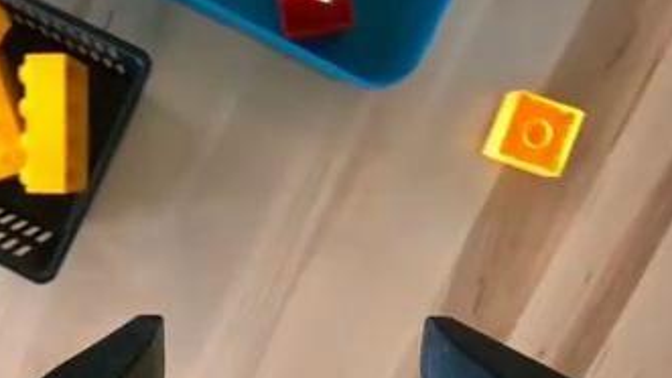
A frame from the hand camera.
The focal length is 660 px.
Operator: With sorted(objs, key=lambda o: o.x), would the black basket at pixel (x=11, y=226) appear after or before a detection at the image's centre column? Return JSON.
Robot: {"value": "before"}
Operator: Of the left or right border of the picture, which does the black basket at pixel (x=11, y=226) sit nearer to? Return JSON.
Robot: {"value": "left"}
